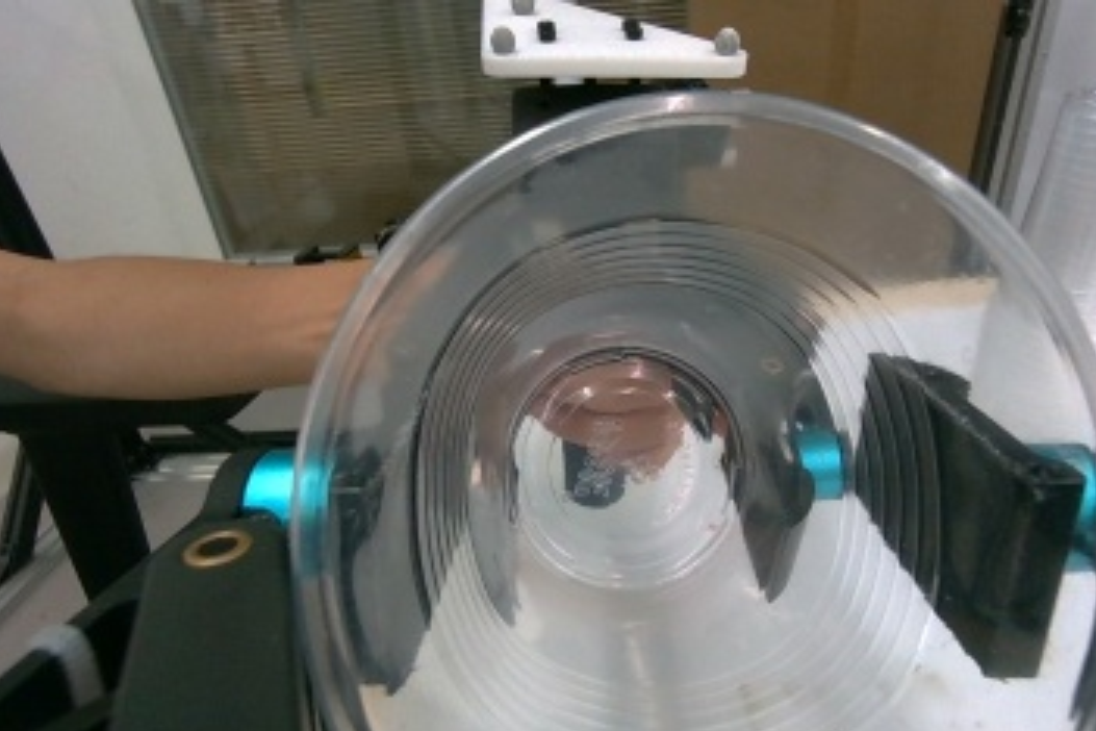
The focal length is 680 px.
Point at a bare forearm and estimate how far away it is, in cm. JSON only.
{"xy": [104, 326], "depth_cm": 35.0}
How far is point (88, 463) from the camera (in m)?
0.471
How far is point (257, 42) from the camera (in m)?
2.174
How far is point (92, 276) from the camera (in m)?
0.358
